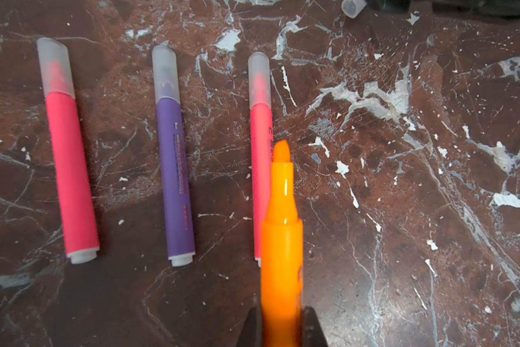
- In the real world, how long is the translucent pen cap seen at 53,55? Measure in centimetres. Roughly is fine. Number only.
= 4
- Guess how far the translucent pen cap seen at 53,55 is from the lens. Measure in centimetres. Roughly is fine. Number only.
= 16
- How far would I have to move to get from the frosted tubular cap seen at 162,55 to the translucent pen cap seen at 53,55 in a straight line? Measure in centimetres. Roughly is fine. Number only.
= 7
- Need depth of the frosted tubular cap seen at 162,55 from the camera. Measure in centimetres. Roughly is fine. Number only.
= 17
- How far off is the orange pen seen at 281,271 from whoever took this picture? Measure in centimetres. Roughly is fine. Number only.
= 7
